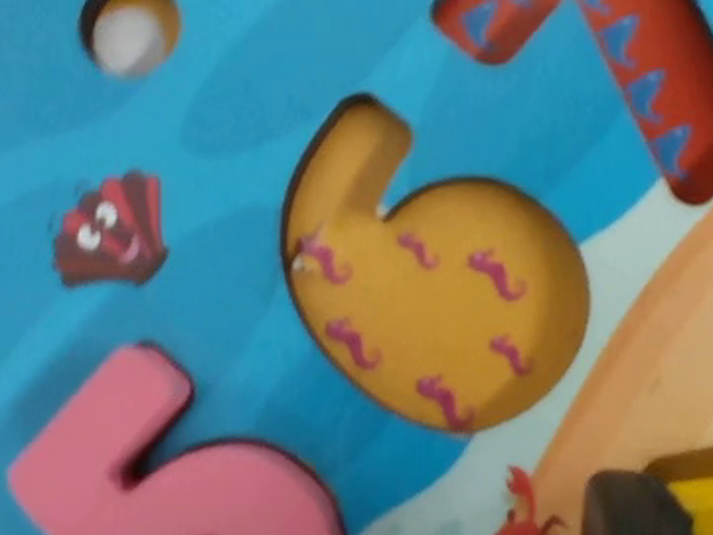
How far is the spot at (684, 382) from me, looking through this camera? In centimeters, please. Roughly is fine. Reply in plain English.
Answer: From the viewpoint of this photo, the spot at (684, 382) is 13 cm away.
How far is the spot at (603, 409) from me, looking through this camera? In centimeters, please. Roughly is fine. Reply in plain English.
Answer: From the viewpoint of this photo, the spot at (603, 409) is 13 cm away.
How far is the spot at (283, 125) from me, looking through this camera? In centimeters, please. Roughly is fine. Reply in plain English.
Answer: From the viewpoint of this photo, the spot at (283, 125) is 14 cm away.
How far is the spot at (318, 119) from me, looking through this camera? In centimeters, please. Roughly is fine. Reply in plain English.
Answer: From the viewpoint of this photo, the spot at (318, 119) is 14 cm away.
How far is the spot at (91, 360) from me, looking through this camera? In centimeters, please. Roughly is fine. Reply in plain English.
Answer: From the viewpoint of this photo, the spot at (91, 360) is 14 cm away.
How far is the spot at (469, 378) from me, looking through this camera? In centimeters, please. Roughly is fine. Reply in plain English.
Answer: From the viewpoint of this photo, the spot at (469, 378) is 13 cm away.
